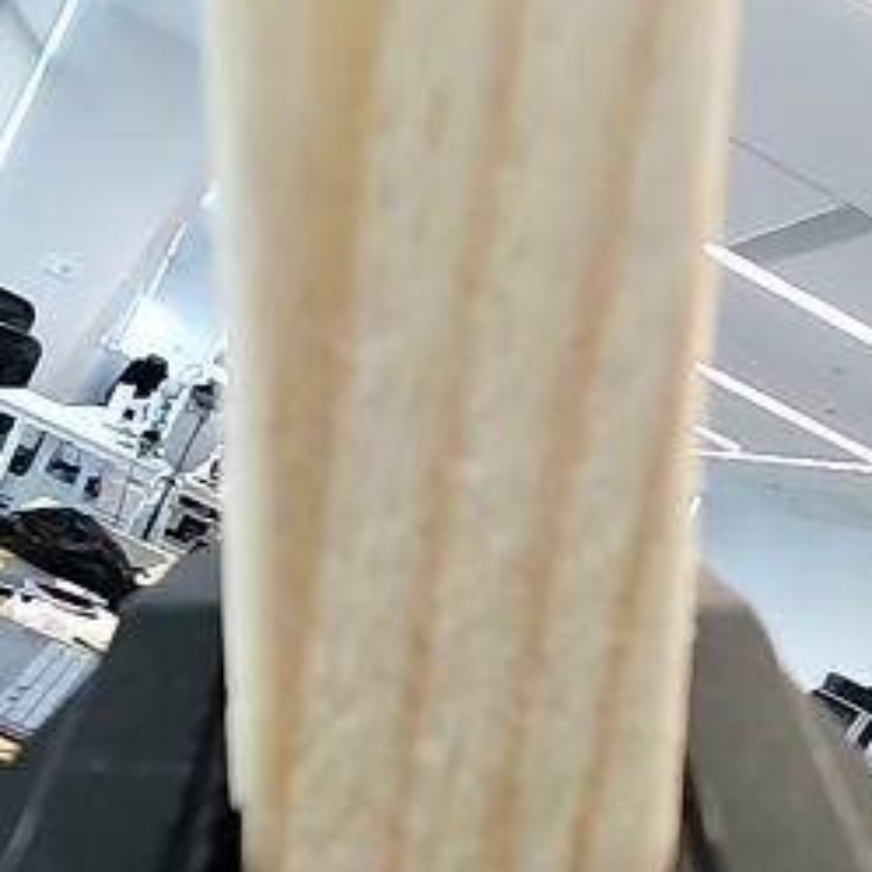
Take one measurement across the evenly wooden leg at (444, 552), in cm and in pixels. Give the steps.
Physical span ~ 2.6 cm
Edge pixels: (227, 544), (692, 562)
Span in the image = sqrt((692 - 227)**2 + (562 - 544)**2) = 465 px
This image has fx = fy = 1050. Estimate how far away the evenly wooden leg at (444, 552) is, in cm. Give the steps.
Distance = focal length * physical span / span in the image = 1050 * 2.6 / 465 = 5.9 cm
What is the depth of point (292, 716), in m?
0.06
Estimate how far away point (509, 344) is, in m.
0.06
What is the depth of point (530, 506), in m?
0.06
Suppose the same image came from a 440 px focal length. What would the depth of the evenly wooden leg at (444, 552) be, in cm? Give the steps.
Distance = focal length * physical span / span in the image = 440 * 2.6 / 465 = 2.5 cm
